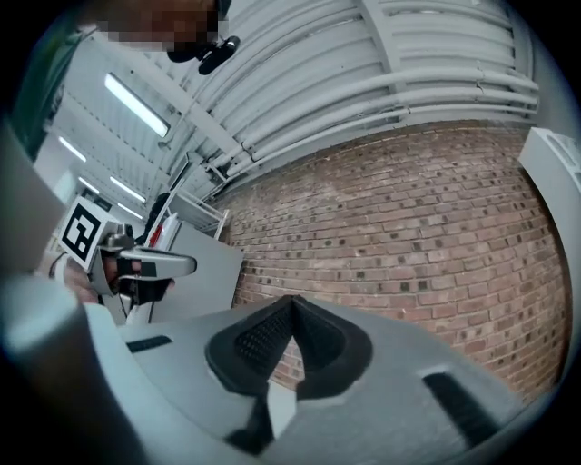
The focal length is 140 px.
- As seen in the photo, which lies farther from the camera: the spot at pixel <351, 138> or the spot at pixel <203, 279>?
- the spot at pixel <351, 138>
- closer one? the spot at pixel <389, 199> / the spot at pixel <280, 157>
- the spot at pixel <389, 199>
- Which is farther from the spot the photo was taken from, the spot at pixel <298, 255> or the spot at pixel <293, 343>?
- the spot at pixel <298, 255>
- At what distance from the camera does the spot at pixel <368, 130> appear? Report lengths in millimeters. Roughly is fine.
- 1014mm
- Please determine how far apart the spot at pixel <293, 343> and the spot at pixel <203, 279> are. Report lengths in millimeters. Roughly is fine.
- 618mm
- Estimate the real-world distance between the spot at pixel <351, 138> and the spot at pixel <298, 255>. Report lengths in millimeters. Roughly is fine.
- 1160mm
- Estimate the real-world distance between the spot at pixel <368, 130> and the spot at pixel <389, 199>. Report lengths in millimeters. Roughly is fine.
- 832mm
